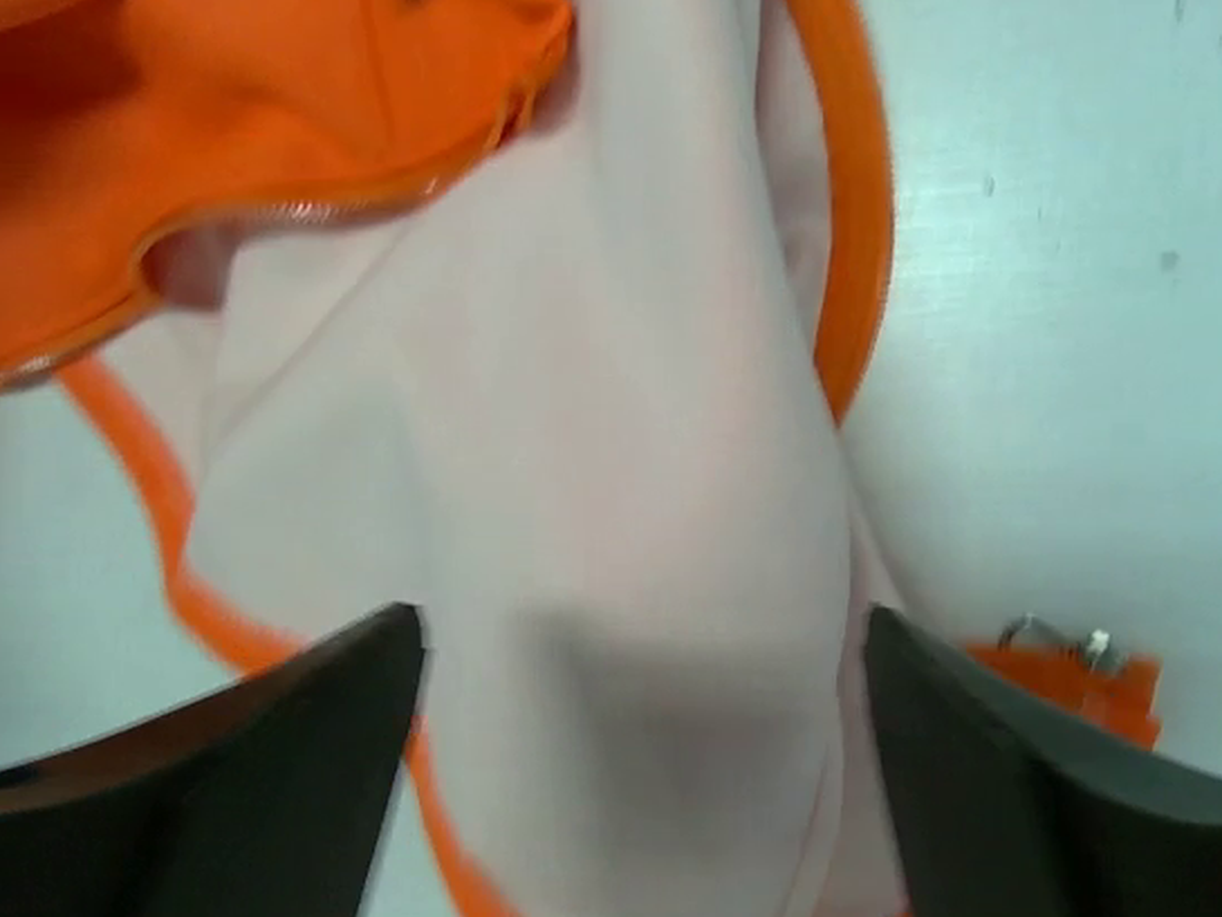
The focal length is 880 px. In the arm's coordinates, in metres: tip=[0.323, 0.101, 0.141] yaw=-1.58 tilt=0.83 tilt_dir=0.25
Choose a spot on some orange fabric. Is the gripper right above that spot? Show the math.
Orange fabric: at (137, 108)
Spot straight below the gripper: (717, 581)
Error right in the image ≈ -0.187 m
Error up in the image ≈ 0.132 m
Image right, in the arm's axes = (cos(yaw), sin(yaw)) = (cos(-1.58), sin(-1.58)) = (-0.009, -1.000)
Image up, in the arm's axes = (-sin(yaw), cos(yaw)) = (1.000, -0.009)
Move = error right × image right + error up × image up = -0.187 × (-0.009, -1.000) + 0.132 × (1.000, -0.009) = (0.134, 0.186) m
New position = tip + move = (0.323, 0.101) + (0.134, 0.186) = (0.457, 0.287) m
Length of the move = √(0.134² + 0.186²) = 0.229 m
Lined up (within 0.02 m)? 0.229 ≥ 0.02, so no
